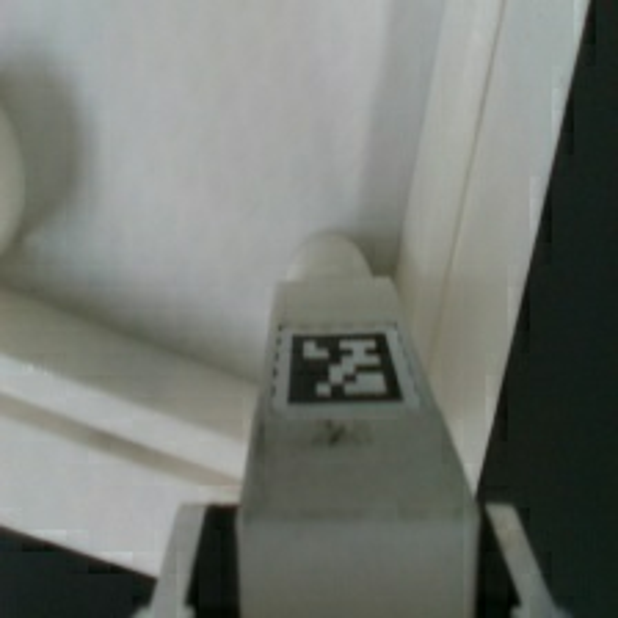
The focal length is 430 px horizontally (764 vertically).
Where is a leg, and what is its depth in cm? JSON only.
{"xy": [346, 415], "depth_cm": 7.2}
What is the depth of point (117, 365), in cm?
12.7
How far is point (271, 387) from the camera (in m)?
0.078
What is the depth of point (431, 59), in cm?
13.0
